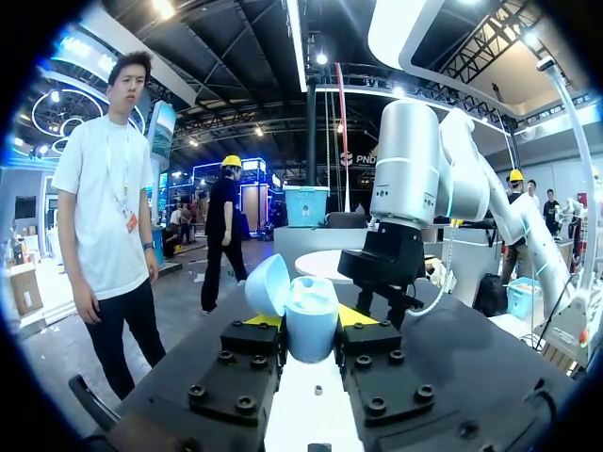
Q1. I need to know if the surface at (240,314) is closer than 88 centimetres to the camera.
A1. Yep

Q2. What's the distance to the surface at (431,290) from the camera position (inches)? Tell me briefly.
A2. The range from the camera to the surface at (431,290) is 20.9 inches.

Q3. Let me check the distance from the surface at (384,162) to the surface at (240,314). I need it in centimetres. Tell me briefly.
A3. Taking depth into account, the surface at (384,162) and the surface at (240,314) are 44.7 centimetres apart.

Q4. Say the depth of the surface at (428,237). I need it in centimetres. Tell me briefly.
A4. Looking through the camera, the surface at (428,237) is about 242.6 centimetres away.

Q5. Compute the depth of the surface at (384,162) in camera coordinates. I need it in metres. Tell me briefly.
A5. Measured from the camera, the surface at (384,162) is 0.244 metres away.

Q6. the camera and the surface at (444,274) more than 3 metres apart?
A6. Nope

